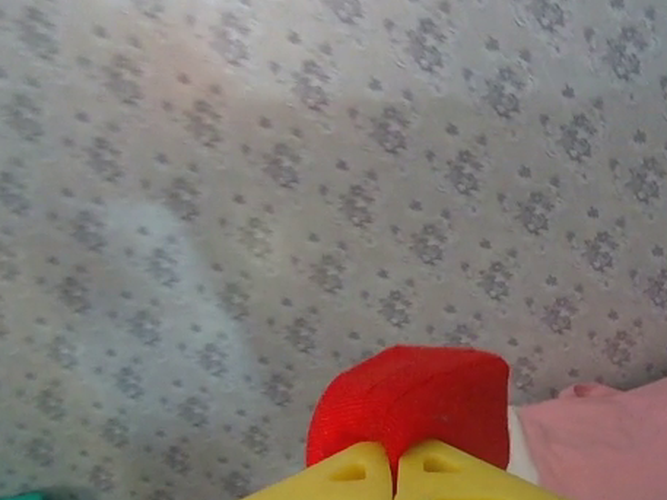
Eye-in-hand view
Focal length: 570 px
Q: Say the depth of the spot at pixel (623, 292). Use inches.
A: roughly 24 inches
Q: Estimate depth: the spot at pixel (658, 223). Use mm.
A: roughly 569 millimeters
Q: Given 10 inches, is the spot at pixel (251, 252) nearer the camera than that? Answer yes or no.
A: no
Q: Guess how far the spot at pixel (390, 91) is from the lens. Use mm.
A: roughly 552 millimeters
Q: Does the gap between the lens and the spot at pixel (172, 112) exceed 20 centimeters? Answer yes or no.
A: yes
